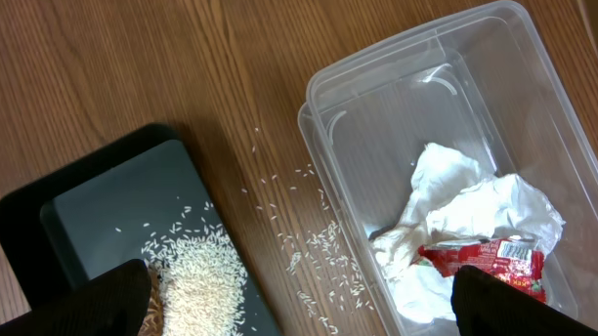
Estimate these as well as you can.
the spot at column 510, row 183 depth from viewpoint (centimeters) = 30.0
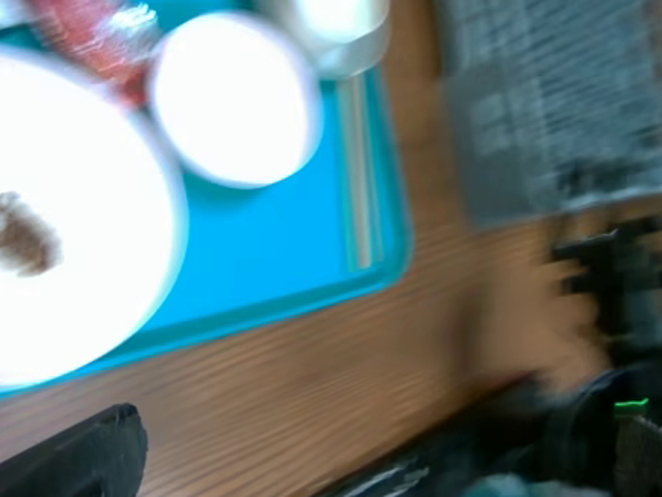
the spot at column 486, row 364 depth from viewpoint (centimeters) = 56.7
